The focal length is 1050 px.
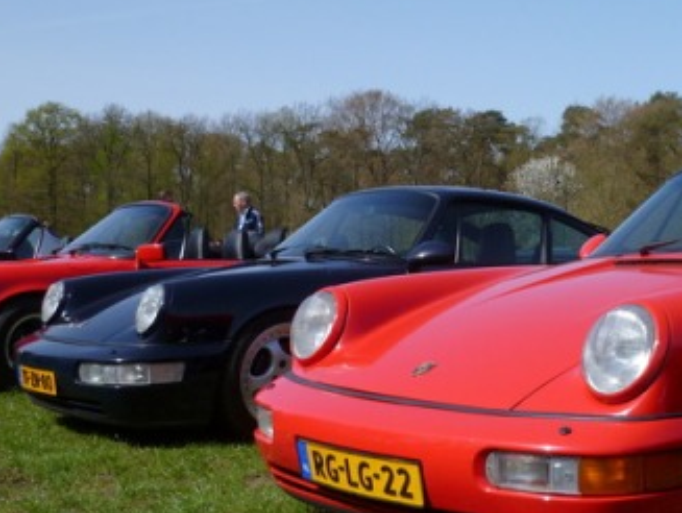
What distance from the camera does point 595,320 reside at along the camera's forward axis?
2.92m

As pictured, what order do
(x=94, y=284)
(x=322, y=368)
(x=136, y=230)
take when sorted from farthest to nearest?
(x=136, y=230) > (x=94, y=284) > (x=322, y=368)

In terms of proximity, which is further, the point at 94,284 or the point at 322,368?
the point at 94,284

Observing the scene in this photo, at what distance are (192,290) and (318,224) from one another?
110cm

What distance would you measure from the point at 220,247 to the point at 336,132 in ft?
144

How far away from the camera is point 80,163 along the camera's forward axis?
52.4 meters

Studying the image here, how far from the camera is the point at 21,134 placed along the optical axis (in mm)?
53179

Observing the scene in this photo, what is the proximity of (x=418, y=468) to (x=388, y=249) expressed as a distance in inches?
116

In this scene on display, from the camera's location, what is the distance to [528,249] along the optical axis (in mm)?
5961

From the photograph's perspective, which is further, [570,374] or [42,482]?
[42,482]

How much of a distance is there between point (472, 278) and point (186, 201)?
47383mm

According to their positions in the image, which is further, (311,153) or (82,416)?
(311,153)

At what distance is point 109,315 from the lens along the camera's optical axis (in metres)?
5.71

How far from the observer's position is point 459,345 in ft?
10.5

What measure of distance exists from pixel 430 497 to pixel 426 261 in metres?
2.52

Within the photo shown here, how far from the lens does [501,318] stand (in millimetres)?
3298

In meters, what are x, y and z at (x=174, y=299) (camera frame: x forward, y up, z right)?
(5.27, -0.21, -0.81)

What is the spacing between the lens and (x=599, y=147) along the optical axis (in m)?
46.1

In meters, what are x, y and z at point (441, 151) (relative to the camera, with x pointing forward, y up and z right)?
(50.91, 5.10, 4.86)

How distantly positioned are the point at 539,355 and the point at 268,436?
1.02 meters

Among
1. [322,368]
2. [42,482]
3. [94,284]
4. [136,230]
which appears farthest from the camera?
[136,230]

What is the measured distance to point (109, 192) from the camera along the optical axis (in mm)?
51494

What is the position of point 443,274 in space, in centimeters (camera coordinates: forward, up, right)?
(406, -7, 40)
